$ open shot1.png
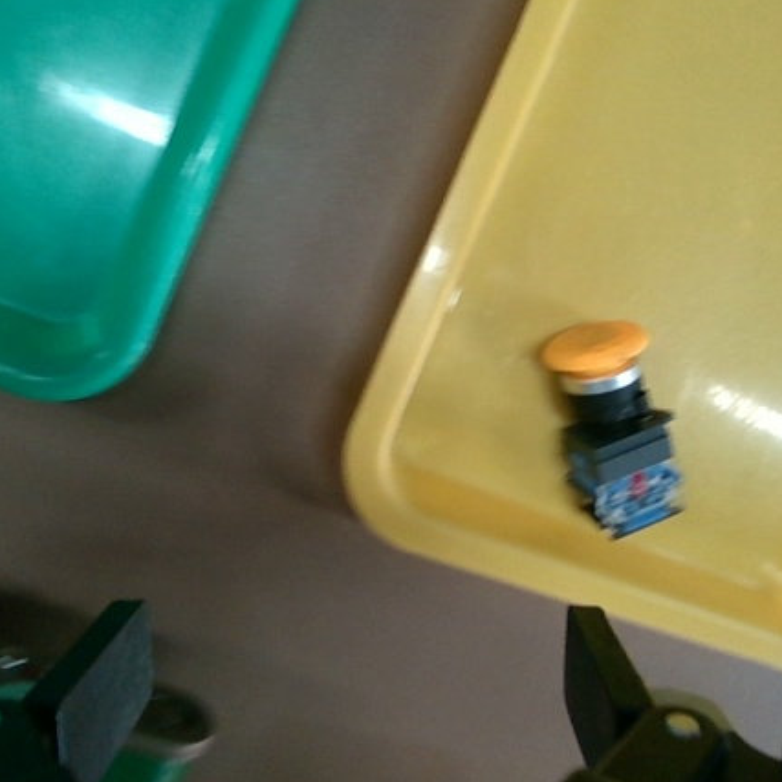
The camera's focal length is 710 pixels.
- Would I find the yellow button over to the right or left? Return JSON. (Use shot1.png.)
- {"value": "right"}
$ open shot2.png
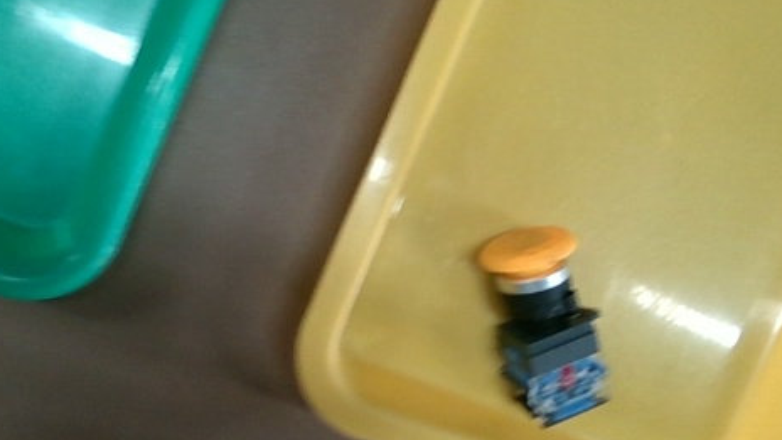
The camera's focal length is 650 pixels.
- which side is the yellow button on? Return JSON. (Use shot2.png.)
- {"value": "right"}
